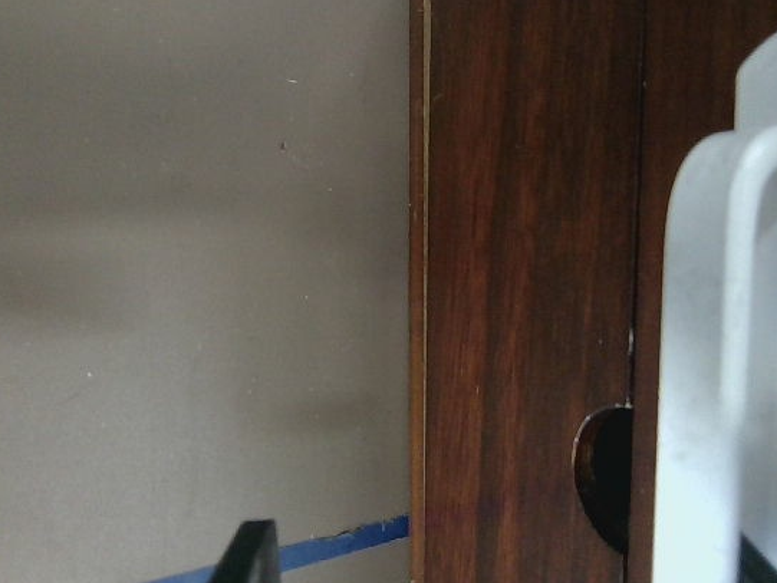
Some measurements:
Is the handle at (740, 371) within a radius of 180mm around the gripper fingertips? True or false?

true

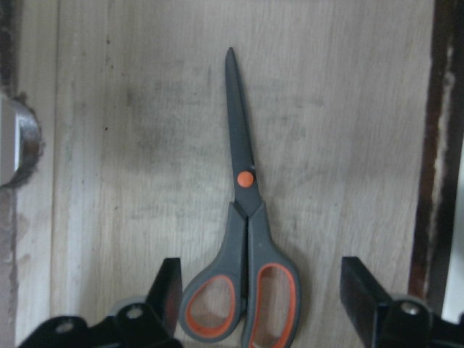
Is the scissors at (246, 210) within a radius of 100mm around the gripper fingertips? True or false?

true

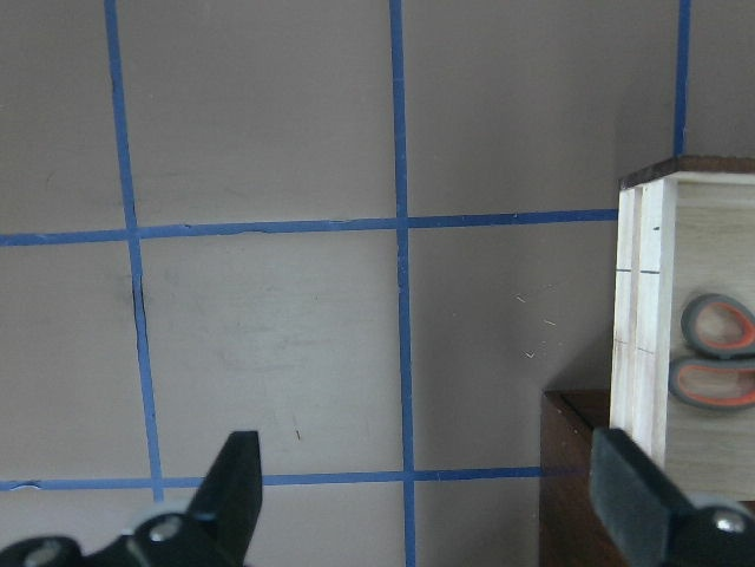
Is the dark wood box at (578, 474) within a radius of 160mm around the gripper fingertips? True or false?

false

